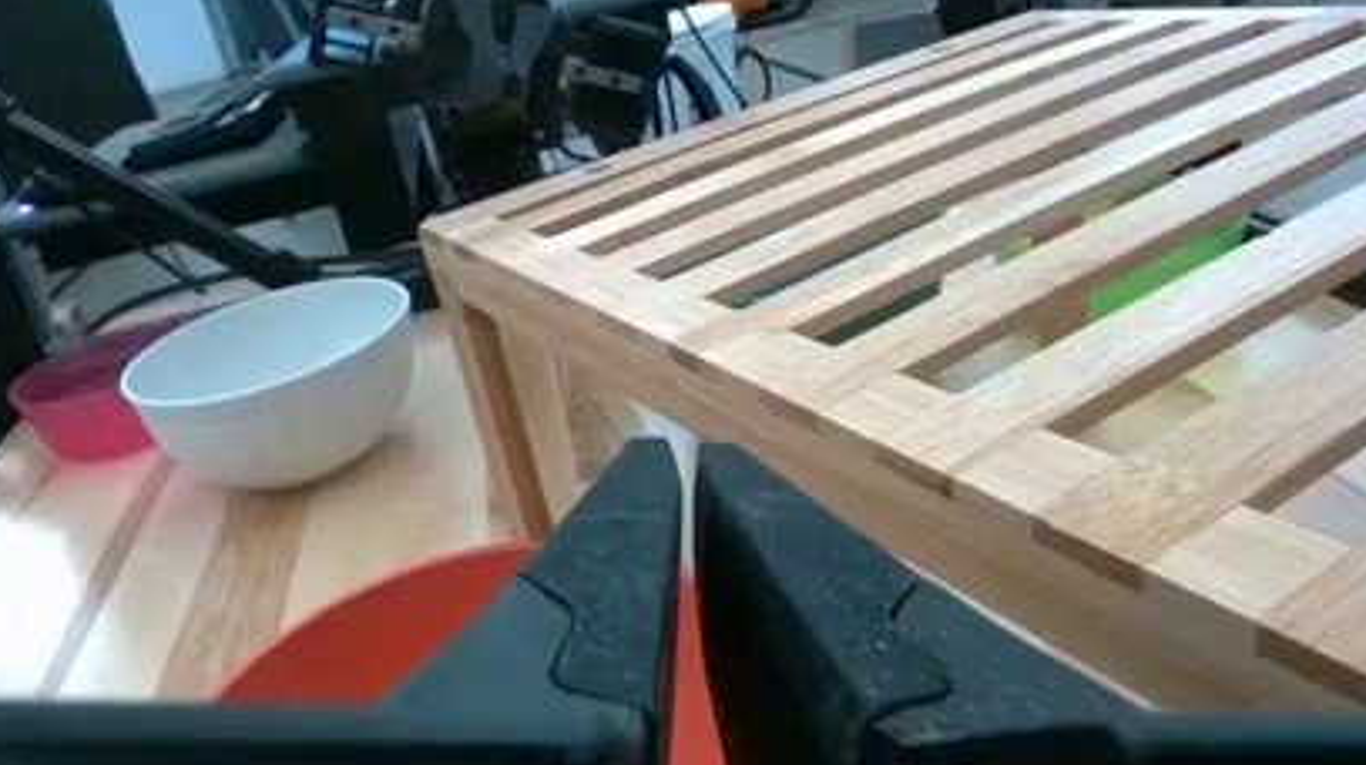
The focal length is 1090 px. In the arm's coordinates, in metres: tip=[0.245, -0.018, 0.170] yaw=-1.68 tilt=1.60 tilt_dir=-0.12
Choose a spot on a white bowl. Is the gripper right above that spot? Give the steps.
White bowl: pixel (270, 390)
Where the gripper would land: (750, 759)
Gap right in the picture ≈ -0.192 m
Gap up in the picture ≈ 0.380 m
Picture right, in the arm's axes = (cos(yaw), sin(yaw)) = (cos(-1.68), sin(-1.68)) = (-0.109, -0.994)
Picture up, in the arm's axes = (-sin(yaw), cos(yaw)) = (0.994, -0.109)
Move = gap right × picture right + gap up × picture up = -0.192 × (-0.109, -0.994) + 0.380 × (0.994, -0.109) = (0.399, 0.149) m
Goal = tip + move = (0.245, -0.018) + (0.399, 0.149) = (0.644, 0.131) m
Distance to move = √(0.399² + 0.149²) = 0.426 m
Lined up (within 0.02 m)? 0.426 ≥ 0.02, so no
